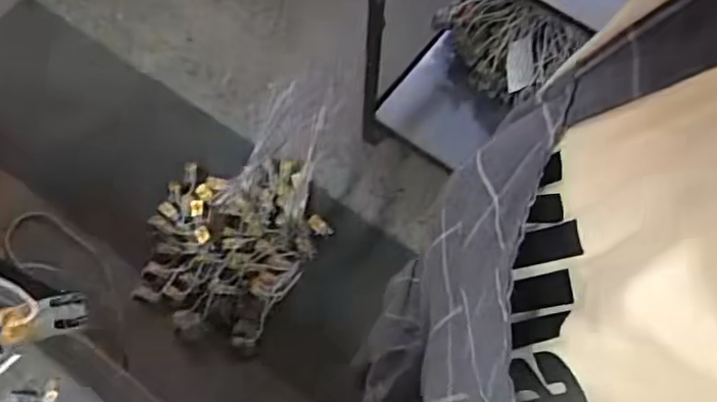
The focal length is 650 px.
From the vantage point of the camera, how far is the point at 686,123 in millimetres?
211

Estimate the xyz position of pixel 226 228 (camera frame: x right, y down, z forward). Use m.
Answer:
(-0.288, 0.059, 1.419)

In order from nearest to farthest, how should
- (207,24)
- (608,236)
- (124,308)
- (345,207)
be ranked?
(608,236) → (124,308) → (345,207) → (207,24)

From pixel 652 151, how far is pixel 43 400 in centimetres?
34.7

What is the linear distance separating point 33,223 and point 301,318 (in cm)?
61.9

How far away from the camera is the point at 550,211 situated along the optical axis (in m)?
0.256

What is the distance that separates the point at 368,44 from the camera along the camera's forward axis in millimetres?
1631

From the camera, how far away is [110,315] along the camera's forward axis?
132.1cm

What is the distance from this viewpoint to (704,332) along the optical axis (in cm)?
19.3

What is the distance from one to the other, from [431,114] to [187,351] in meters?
0.767

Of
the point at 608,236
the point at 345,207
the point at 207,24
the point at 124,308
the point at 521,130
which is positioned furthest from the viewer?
the point at 207,24

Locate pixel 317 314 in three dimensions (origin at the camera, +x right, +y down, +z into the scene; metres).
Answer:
(-0.089, 0.246, 1.406)

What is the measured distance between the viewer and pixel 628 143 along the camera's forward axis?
230 millimetres

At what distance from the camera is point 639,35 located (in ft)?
0.790

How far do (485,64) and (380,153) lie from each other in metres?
0.329

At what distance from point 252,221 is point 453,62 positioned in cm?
60.8

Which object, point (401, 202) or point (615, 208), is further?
point (401, 202)

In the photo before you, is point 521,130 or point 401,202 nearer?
point 521,130

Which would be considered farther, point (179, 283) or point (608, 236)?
point (179, 283)

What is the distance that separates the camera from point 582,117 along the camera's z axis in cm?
25.5

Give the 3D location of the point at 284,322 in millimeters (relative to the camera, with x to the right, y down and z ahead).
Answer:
(-158, 260, 1389)

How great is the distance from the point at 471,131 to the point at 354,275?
444 millimetres

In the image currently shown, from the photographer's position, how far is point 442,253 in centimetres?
31.2
